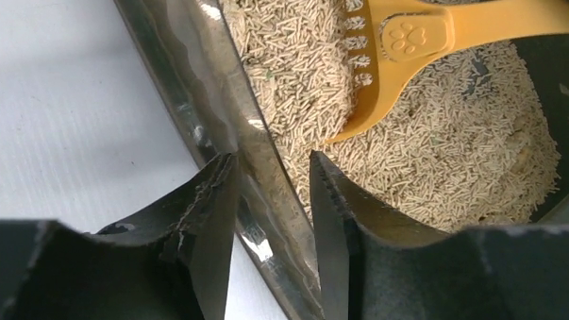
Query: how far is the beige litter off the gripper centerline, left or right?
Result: Right: 5.1 inches
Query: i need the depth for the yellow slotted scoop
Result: 6.8 inches
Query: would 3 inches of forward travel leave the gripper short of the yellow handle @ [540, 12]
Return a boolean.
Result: False
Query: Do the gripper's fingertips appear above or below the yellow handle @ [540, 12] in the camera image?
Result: Below
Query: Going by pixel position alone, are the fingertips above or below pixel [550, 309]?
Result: Above
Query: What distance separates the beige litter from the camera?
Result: 10.0 inches
